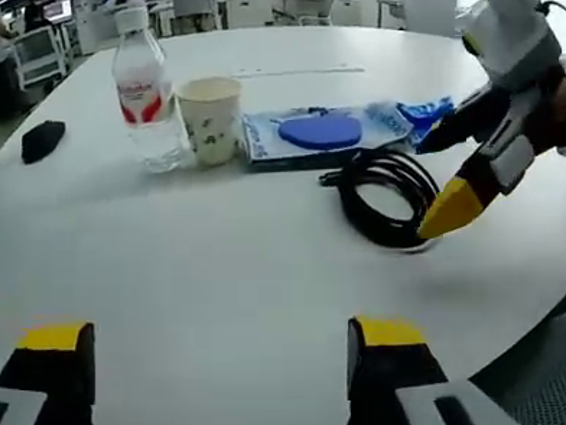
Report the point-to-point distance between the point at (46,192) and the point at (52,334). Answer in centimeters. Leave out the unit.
28.6
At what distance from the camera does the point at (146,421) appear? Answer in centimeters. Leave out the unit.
13.5
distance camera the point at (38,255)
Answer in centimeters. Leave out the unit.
21.3
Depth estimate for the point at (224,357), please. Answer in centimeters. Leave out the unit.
17.4
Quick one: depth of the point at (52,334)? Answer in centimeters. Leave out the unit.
7.7
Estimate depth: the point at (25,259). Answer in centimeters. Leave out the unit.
20.6
